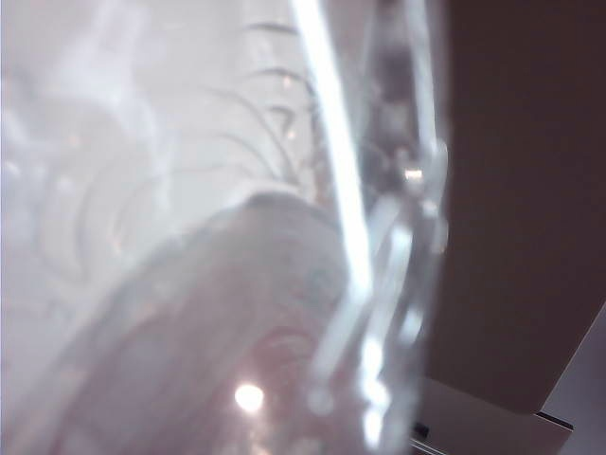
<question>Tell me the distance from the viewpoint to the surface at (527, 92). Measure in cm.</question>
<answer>44.8</answer>
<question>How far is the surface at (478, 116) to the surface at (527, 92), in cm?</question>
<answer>5.4</answer>
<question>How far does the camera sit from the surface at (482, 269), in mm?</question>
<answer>571</answer>
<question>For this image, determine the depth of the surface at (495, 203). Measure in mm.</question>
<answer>520</answer>
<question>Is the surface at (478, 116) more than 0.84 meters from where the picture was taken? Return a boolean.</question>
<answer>False</answer>
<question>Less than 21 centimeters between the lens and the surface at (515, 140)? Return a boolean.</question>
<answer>False</answer>
